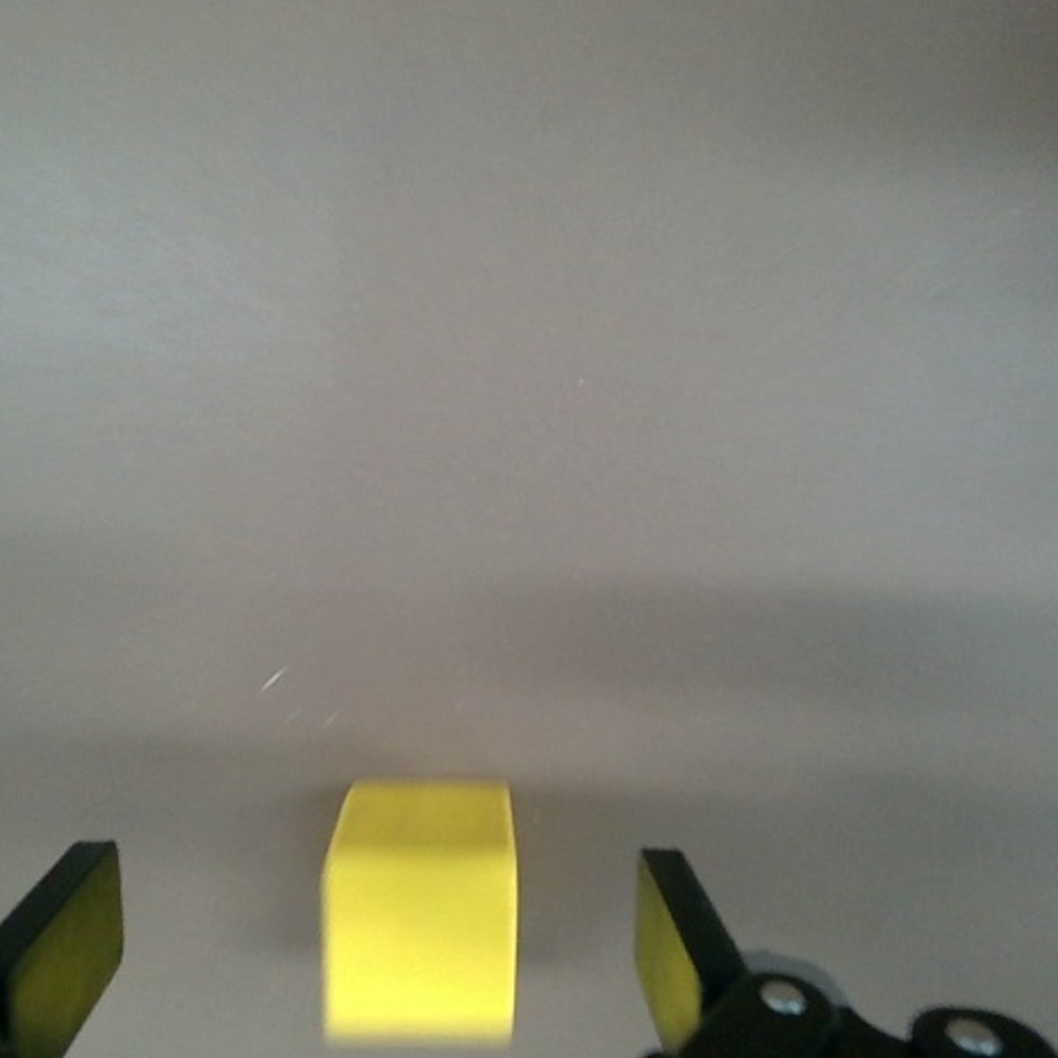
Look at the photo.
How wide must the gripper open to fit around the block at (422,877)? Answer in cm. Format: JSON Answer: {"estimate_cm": 4.9}
